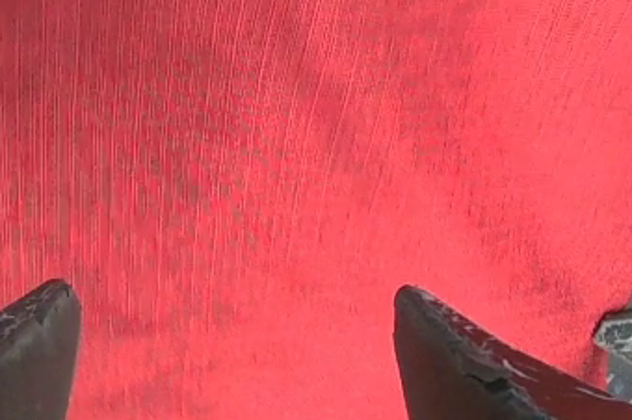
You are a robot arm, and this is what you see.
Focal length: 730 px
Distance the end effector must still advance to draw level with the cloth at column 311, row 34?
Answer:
Approx. 88 millimetres
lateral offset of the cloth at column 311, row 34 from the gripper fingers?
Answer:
19 millimetres right
